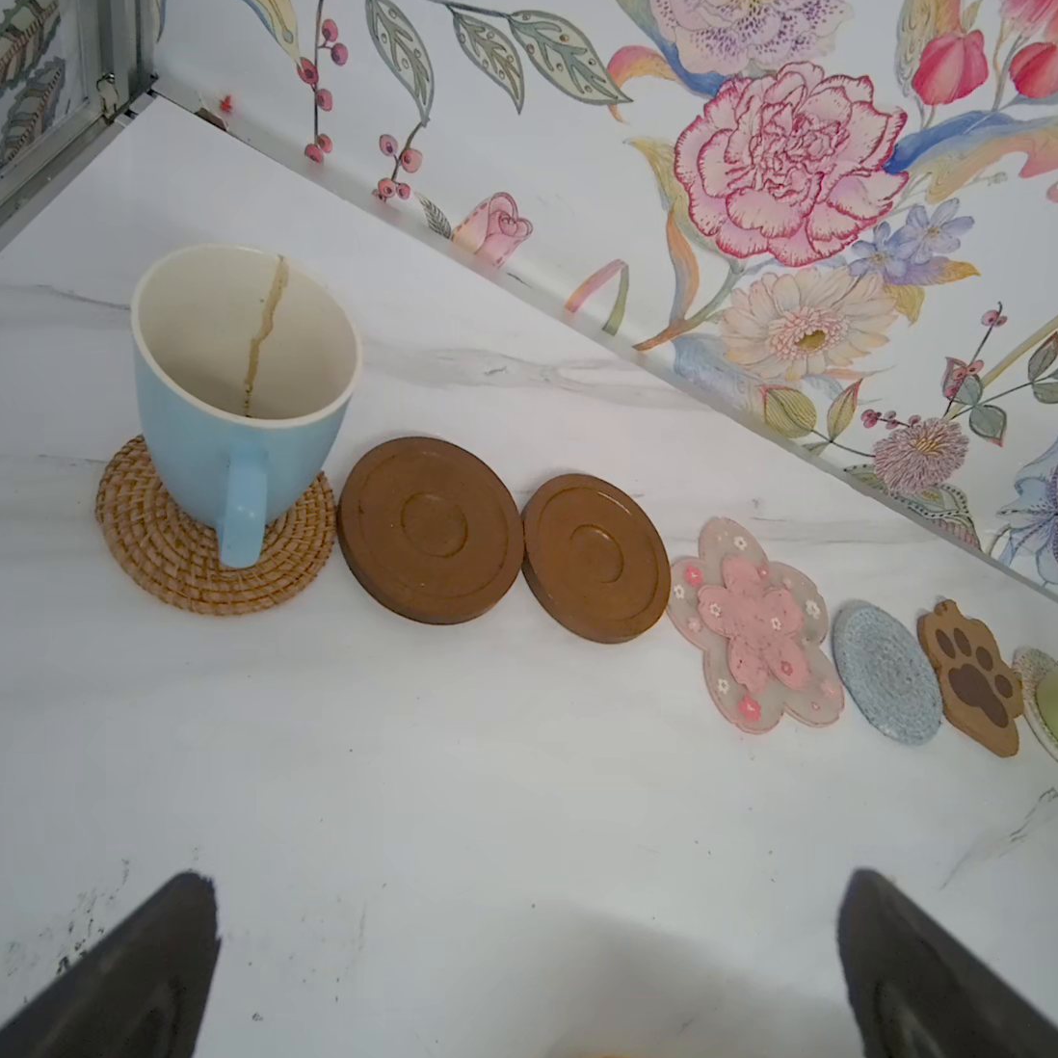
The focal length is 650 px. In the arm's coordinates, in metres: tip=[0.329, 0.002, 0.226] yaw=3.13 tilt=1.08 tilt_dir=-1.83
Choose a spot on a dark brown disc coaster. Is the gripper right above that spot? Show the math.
Dark brown disc coaster: at (432, 537)
Going straight down, the gripper lands at: (291, 958)
Offset right in the picture ~ 0.041 m
Offset up in the picture ~ 0.192 m
Picture right, in the arm's axes = (cos(yaw), sin(yaw)) = (cos(3.13), sin(3.13)) = (-1.000, 0.012)
Picture up, in the arm's axes = (-sin(yaw), cos(yaw)) = (-0.012, -1.000)
Move = offset right * picture right + offset up * picture up = 0.041 * (-1.000, 0.012) + 0.192 * (-0.012, -1.000) = (-0.043, -0.192) m
New position = tip + move = (0.329, 0.002) + (-0.043, -0.192) = (0.286, -0.190) m
Distance to move = sqrt((-0.043)**2 + (-0.192)**2) = 0.197 m
Lined up (within 0.02 m)? 0.197 >= 0.02, so no
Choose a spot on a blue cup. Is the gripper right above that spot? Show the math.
Blue cup: at (245, 339)
Going straight down, the gripper lands at: (291, 958)
Offset right in the picture ~ -0.072 m
Offset up in the picture ~ 0.225 m
Picture right, in the arm's axes = (cos(yaw), sin(yaw)) = (cos(3.13), sin(3.13)) = (-1.000, 0.012)
Picture up, in the arm's axes = (-sin(yaw), cos(yaw)) = (-0.012, -1.000)
Move = offset right * picture right + offset up * picture up = -0.072 * (-1.000, 0.012) + 0.225 * (-0.012, -1.000) = (0.069, -0.226) m
New position = tip + move = (0.329, 0.002) + (0.069, -0.226) = (0.398, -0.224) m
Distance to move = sqrt(0.069**2 + (-0.226)**2) = 0.236 m
Lined up (within 0.02 m)? 0.236 >= 0.02, so no
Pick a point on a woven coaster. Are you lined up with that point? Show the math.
Woven coaster: at (162, 544)
Going straight down, the gripper lands at: (291, 958)
Offset right in the picture ~ -0.087 m
Offset up in the picture ~ 0.153 m
Picture right, in the arm's axes = (cos(yaw), sin(yaw)) = (cos(3.13), sin(3.13)) = (-1.000, 0.012)
Picture up, in the arm's axes = (-sin(yaw), cos(yaw)) = (-0.012, -1.000)
Move = offset right * picture right + offset up * picture up = -0.087 * (-1.000, 0.012) + 0.153 * (-0.012, -1.000) = (0.085, -0.154) m
New position = tip + move = (0.329, 0.002) + (0.085, -0.154) = (0.414, -0.152) m
Distance to move = sqrt(0.085**2 + (-0.154)**2) = 0.176 m
Lined up (within 0.02 m)? 0.176 >= 0.02, so no
